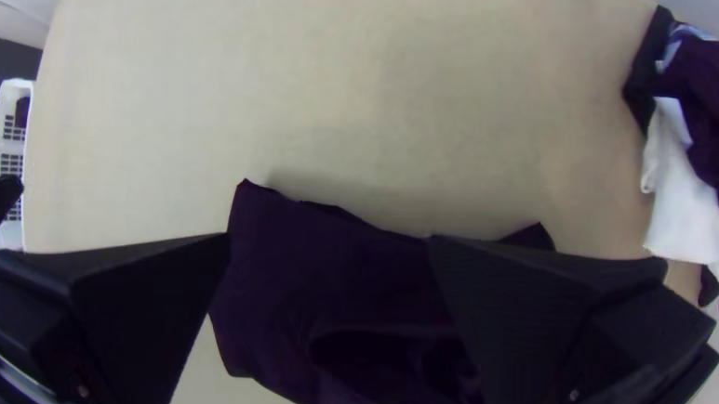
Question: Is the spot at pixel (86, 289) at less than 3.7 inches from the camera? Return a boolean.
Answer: True

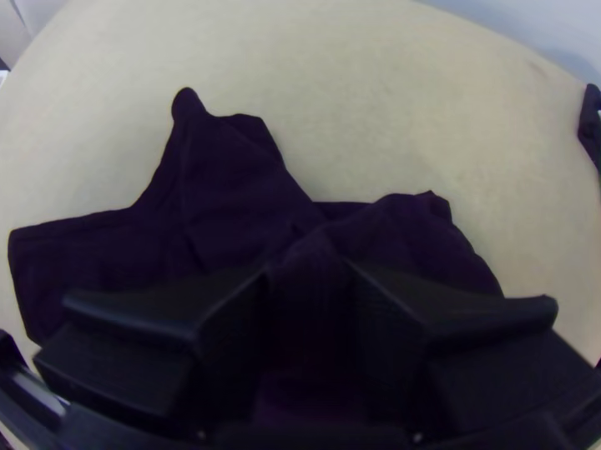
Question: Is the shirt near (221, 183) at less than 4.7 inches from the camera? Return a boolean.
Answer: False

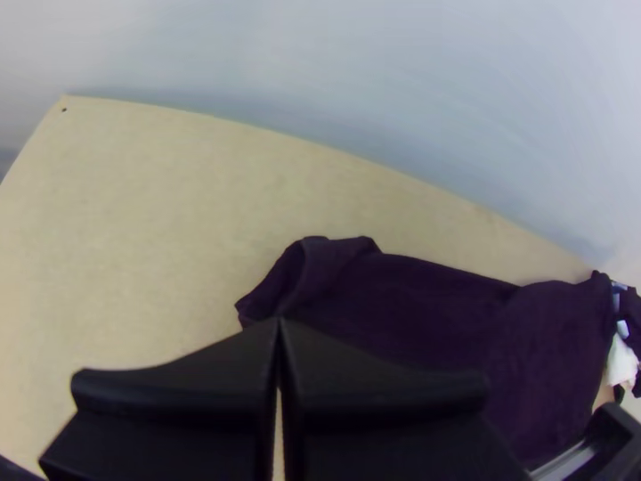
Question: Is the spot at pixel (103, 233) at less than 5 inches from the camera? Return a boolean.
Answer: False

